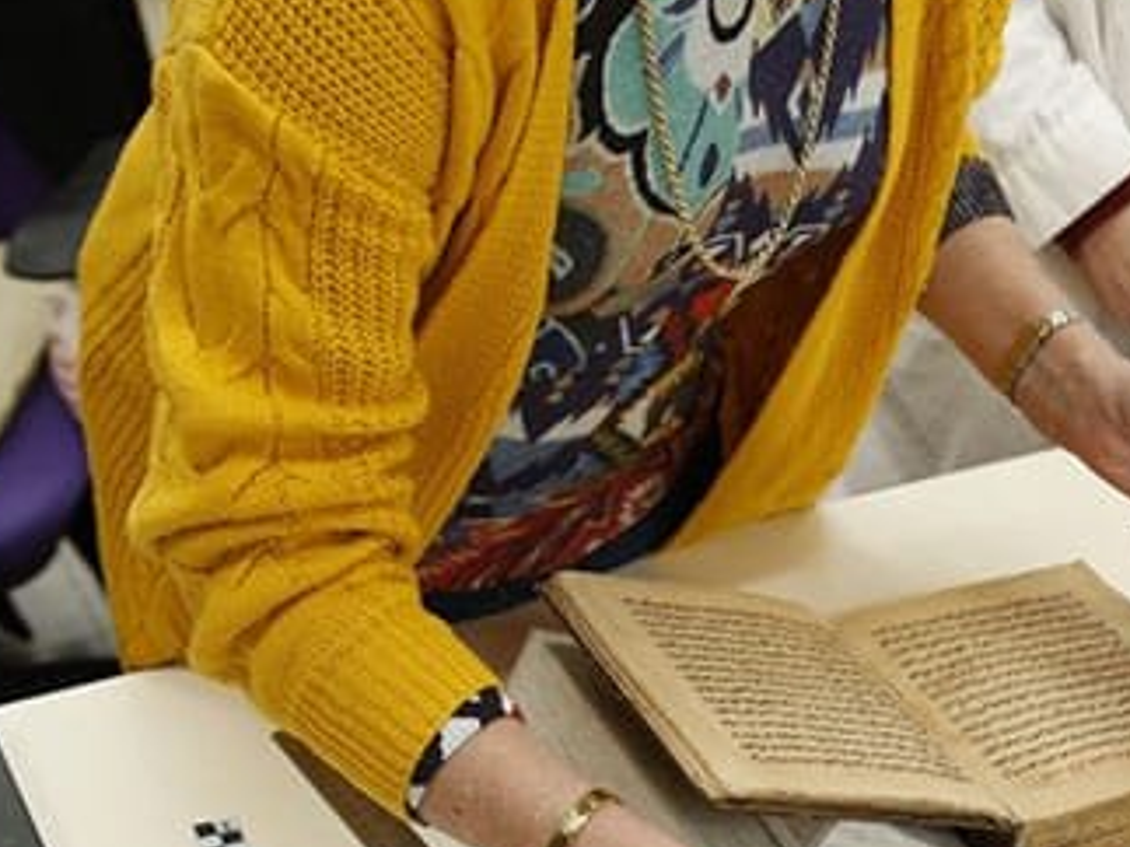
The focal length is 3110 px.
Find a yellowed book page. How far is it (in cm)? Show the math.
Pixel: (767, 701)
Opposite edges: (551, 586), (995, 820)
Size in the image = √((995 - 551)² + (820 - 586)²) = 502 px
Actual size ≈ 27.5 cm
Distance = focal length × actual size / size in the image = 3110 × 27.5 / 502 = 170.4 cm
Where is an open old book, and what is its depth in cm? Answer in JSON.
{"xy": [935, 712], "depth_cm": 179.0}
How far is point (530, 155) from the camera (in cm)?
160.4
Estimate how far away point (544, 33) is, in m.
1.592
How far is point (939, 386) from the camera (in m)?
2.375
